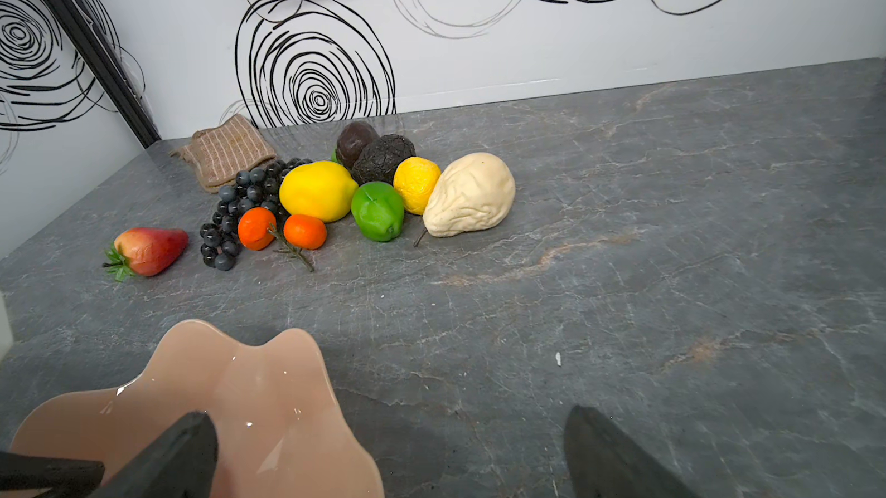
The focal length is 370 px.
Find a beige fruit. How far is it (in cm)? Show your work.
Location: (469, 203)
Edge pixels: (428, 201), (514, 183)
Apparent size = √((514 - 428)² + (201 - 183)²) = 88 px
Physical size ≈ 8.0 cm
Depth = focal length × physical size / apparent size = 370 × 8.0 / 88 = 33.6 cm
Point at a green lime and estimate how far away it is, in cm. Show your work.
Location: (376, 200)
Edge pixels: (365, 184), (393, 238)
Apparent size = √((393 - 365)² + (238 - 184)²) = 61 px
Physical size ≈ 5.8 cm
Depth = focal length × physical size / apparent size = 370 × 5.8 / 61 = 35.2 cm
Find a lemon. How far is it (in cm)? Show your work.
Location: (317, 189)
Edge pixels: (311, 215), (324, 161)
Apparent size = √((324 - 311)² + (215 - 161)²) = 56 px
Physical size ≈ 5.7 cm
Depth = focal length × physical size / apparent size = 370 × 5.7 / 56 = 37.7 cm
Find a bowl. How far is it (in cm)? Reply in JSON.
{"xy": [298, 482], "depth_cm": 21.2}
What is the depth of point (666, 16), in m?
0.470
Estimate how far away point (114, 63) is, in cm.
77.6
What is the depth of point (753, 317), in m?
0.240
